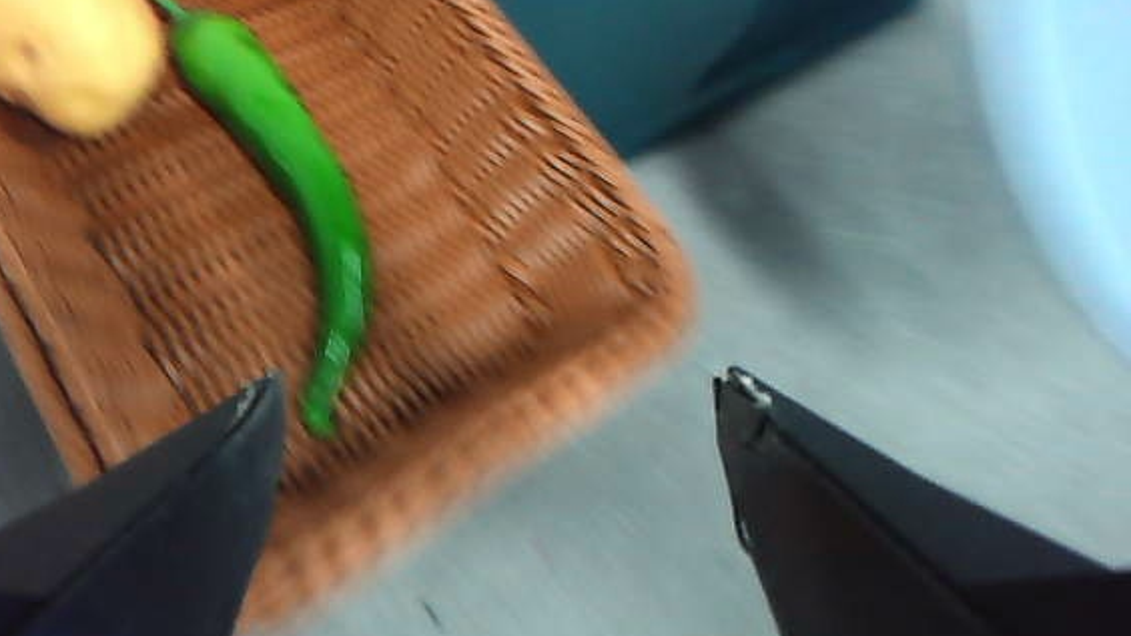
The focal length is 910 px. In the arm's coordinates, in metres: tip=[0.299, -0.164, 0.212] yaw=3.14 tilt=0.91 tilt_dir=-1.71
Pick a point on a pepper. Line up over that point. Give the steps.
Pepper: pixel (281, 169)
Where the gripper would land: (399, 610)
Error right in the image: about -0.054 m
Error up in the image: about 0.140 m
Image right, in the arm's axes = (cos(yaw), sin(yaw)) = (cos(3.14), sin(3.14)) = (-1.000, 0.002)
Image up, in the arm's axes = (-sin(yaw), cos(yaw)) = (-0.002, -1.000)
Move = error right * image right + error up * image up = -0.054 * (-1.000, 0.002) + 0.140 * (-0.002, -1.000) = (0.054, -0.140) m
Goal = tip + move = (0.299, -0.164) + (0.054, -0.140) = (0.353, -0.304) m
Length of the move = sqrt(0.054^2 + (-0.140)^2) = 0.150 m
Lined up before the move (within 0.02 m)? 0.150 >= 0.02, so no
